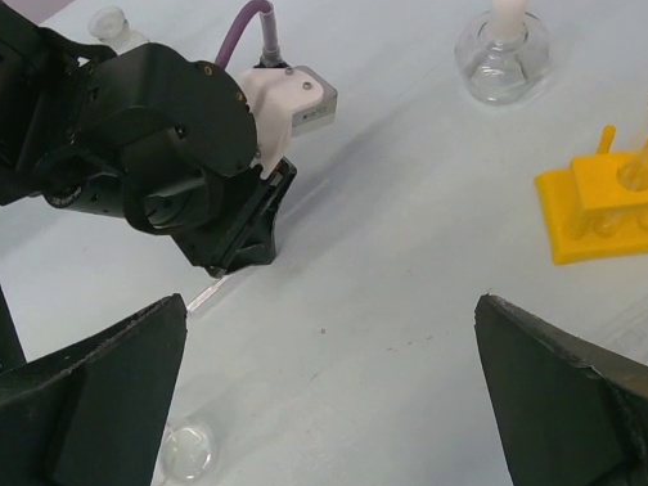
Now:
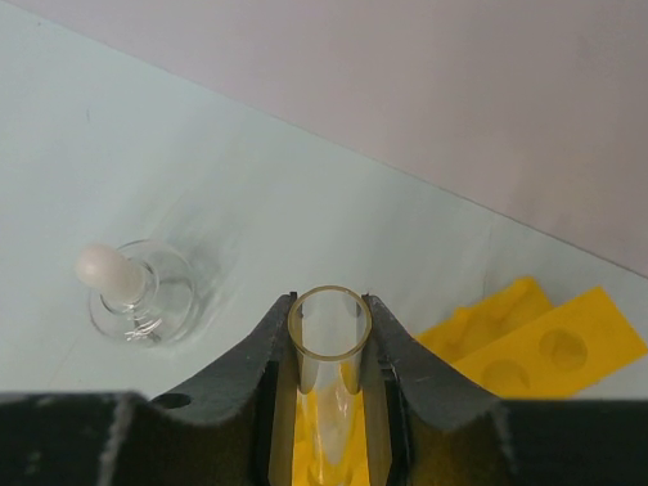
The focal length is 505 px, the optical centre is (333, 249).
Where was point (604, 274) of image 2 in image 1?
out of view
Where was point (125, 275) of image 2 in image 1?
[521, 14]
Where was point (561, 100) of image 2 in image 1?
out of view
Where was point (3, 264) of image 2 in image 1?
[360, 17]
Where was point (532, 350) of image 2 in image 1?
out of view
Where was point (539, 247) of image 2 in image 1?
out of view
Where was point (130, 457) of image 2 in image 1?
on the gripper
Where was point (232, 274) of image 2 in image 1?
[560, 68]
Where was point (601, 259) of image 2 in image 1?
out of view
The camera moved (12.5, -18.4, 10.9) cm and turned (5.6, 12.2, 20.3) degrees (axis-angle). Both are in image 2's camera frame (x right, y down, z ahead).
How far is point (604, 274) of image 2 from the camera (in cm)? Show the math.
In image 1: out of view, so can't triangulate
Depth ≈ 34.5 cm
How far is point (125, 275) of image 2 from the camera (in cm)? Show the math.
In image 1: (521, 14)
Lens distortion: small
Corrected for the turn = (521, 14) rotated by (-5.6, -12.2, -20.3) degrees = (327, 50)
Parallax in y = 50 - 275 = -225 px
Pixels from centre = 50 - 249 = -199 px
Depth = (focal length * move down - pixels from centre * move ahead) / parallax = (505 * (-18.4) - (-199) * 10.9) / (-225) = (-9292 - (-2169.1)) / (-225) = -7122.9 / (-225) = 31.7 cm
